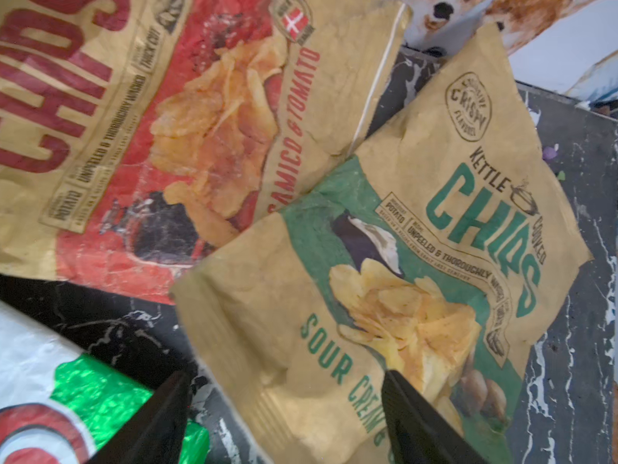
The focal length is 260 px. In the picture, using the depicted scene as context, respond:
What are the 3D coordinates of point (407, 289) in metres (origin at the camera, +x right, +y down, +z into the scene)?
(0.055, 0.031, 0.153)

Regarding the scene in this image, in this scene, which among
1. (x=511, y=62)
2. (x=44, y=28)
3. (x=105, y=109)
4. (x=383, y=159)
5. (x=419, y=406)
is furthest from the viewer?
(x=511, y=62)

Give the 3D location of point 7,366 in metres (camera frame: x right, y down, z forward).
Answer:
(-0.148, 0.061, 0.113)

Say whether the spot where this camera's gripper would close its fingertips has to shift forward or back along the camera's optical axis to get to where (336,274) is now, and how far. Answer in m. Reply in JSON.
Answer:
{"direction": "forward", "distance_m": 0.040}

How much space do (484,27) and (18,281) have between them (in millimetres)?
353

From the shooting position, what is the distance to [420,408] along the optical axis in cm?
7.5

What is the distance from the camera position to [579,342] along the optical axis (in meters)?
0.267

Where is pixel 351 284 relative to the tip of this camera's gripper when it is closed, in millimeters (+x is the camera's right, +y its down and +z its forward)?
(29, -26, 43)

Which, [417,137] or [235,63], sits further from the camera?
[417,137]

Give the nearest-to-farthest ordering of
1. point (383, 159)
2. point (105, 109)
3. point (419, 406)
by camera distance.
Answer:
point (419, 406) → point (105, 109) → point (383, 159)

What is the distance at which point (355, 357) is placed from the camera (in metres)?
0.121

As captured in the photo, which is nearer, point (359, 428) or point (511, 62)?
point (359, 428)

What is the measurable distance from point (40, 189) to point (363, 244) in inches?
6.77

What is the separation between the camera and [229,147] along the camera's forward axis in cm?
14.1

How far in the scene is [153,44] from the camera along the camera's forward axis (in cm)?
14.8

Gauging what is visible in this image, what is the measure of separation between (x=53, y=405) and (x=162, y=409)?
0.105 metres

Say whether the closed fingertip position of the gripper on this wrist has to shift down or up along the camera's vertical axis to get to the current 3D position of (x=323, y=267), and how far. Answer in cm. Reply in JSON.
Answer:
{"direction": "up", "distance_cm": 3.5}

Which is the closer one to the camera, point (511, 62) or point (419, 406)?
point (419, 406)

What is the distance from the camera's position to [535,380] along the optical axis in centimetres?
24.8

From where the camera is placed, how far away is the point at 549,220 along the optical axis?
0.218m

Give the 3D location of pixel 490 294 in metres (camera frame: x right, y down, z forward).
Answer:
(0.118, 0.038, 0.181)

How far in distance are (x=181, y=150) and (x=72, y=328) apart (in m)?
0.116

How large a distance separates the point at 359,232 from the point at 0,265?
18.5 cm

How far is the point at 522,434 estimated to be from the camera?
240 millimetres

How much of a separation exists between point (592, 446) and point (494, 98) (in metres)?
0.313

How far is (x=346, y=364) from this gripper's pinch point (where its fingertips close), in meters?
0.034

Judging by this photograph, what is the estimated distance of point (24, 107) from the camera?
0.124 metres
